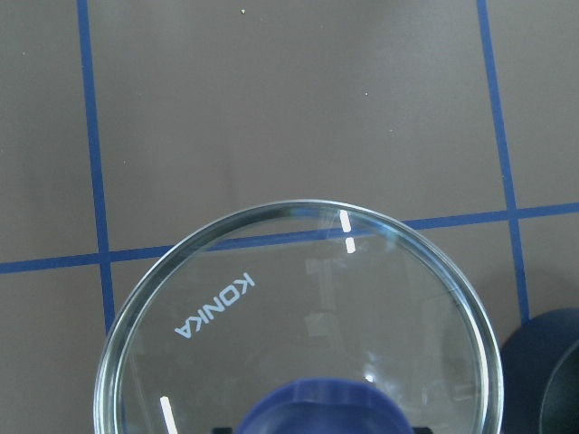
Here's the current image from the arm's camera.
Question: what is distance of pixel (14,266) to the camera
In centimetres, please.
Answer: The depth is 39.8 cm.

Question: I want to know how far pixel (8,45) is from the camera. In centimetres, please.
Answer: 40.5 cm, roughly.

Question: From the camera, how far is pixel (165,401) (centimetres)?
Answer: Roughly 25.1 cm from the viewpoint.

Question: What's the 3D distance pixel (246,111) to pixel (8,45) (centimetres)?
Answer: Just about 23.9 cm.

